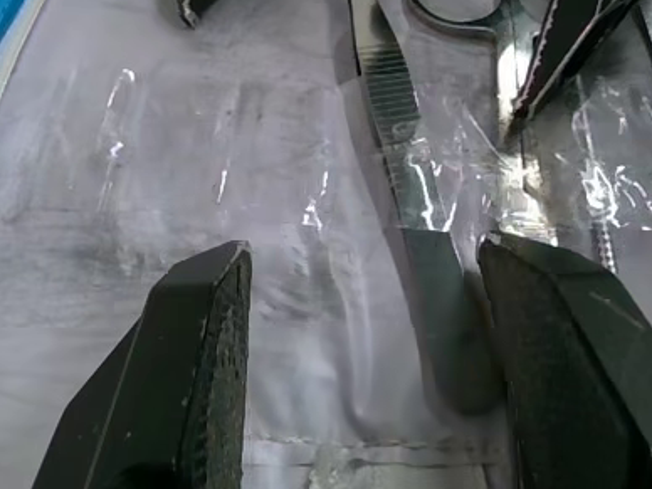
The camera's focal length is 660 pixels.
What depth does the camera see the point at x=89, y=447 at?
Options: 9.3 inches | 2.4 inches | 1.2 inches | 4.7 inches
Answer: 2.4 inches
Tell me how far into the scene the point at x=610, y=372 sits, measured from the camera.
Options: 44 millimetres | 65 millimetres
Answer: 65 millimetres
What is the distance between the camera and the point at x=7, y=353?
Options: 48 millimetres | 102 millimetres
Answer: 102 millimetres
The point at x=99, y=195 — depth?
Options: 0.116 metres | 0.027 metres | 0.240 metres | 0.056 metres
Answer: 0.116 metres
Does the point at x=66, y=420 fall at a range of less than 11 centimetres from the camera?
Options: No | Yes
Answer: Yes
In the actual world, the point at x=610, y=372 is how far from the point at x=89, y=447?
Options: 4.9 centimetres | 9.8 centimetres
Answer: 4.9 centimetres
